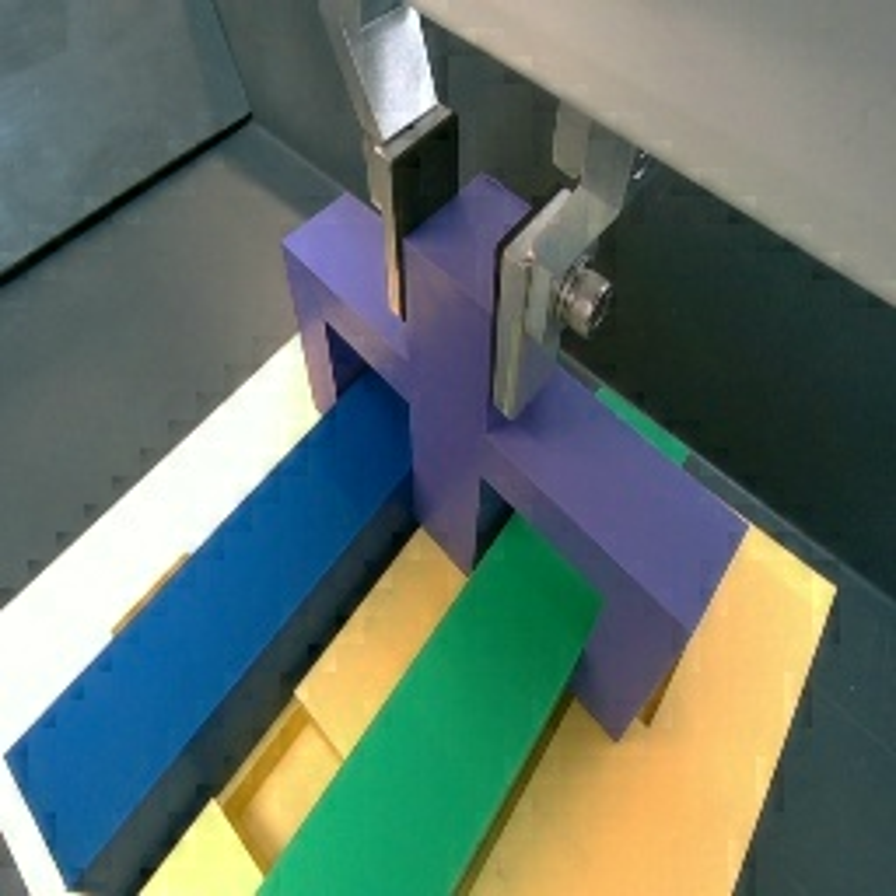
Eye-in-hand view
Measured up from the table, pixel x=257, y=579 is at 81 mm.
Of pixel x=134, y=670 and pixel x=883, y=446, pixel x=134, y=670 is higher.
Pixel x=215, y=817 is 55 mm above the table.
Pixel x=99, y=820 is 81 mm above the table.
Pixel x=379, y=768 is 81 mm above the table.
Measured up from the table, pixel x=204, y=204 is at 0 mm.
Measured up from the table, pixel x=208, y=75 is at 29 mm.
